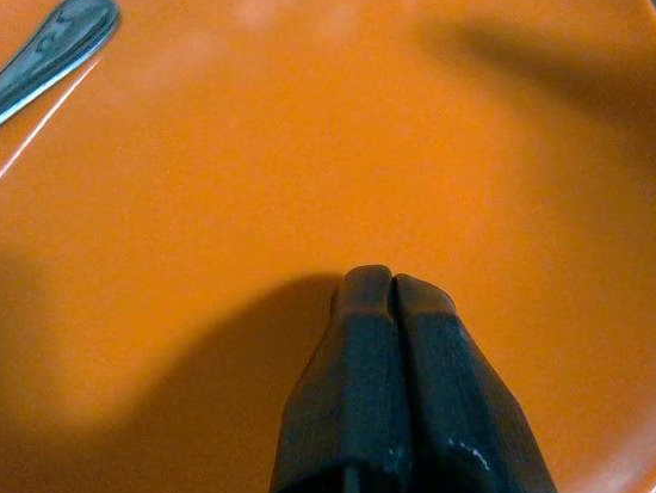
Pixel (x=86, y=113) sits 13.1 cm from the camera.
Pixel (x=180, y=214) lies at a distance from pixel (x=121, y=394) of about 4.3 cm.
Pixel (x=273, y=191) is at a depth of 12.1 cm.
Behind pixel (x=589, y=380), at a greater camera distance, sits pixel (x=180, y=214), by 2.4 cm.
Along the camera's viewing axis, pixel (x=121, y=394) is 9.9 cm out.
